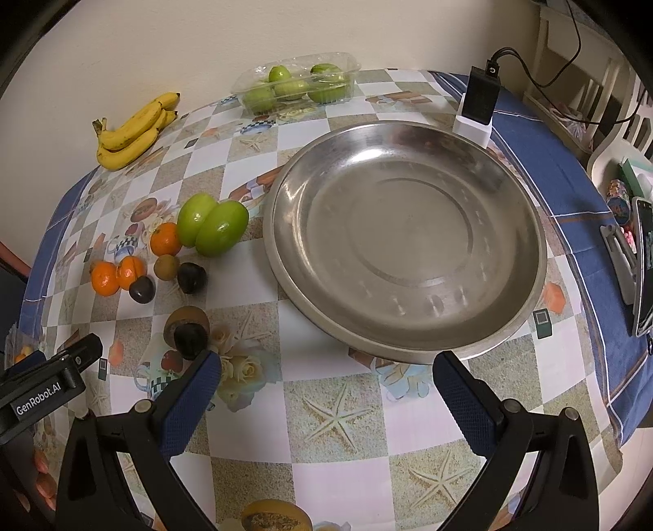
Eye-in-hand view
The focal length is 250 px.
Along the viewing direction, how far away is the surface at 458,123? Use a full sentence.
Relative to the camera, the surface at 458,123 sits at a depth of 0.229 metres.
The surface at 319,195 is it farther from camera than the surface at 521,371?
yes
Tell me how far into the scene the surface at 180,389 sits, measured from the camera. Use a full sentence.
The distance between the lens and the surface at 180,389 is 0.072 metres.
